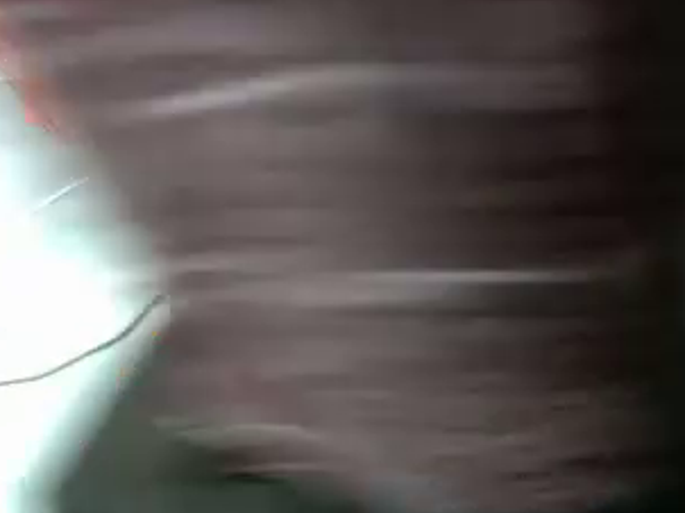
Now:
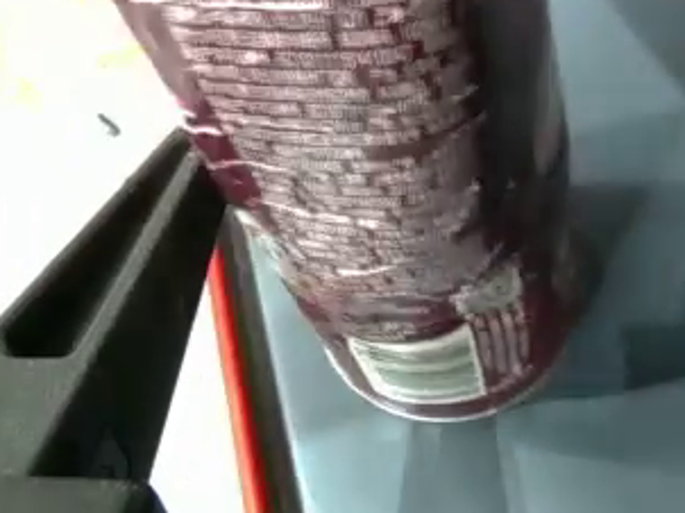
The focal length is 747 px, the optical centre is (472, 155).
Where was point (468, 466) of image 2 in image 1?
out of view
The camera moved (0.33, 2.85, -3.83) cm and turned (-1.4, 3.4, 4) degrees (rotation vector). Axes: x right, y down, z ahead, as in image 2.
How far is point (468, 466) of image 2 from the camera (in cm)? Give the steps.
Same point in image 1: out of view, so can't triangulate
Depth ≈ 18.1 cm
